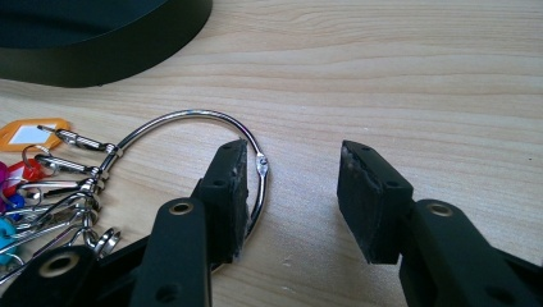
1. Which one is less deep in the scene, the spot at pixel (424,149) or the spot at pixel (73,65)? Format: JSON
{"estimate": "spot at pixel (424,149)"}
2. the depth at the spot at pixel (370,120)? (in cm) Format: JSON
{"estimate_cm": 13.8}
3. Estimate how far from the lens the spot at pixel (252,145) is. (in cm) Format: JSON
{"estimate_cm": 13.5}
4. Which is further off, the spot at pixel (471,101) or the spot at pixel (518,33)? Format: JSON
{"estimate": "spot at pixel (518,33)"}
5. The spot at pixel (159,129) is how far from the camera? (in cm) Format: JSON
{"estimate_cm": 15.2}
